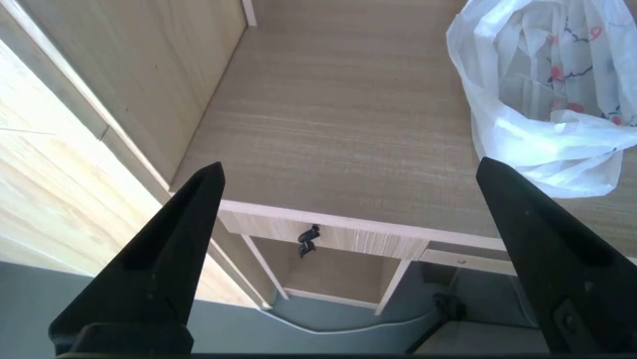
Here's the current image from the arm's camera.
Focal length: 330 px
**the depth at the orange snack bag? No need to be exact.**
No orange snack bag in this image.

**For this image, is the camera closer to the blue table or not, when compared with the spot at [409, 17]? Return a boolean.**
Blue table not found.

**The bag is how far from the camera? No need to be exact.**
0.41 m.

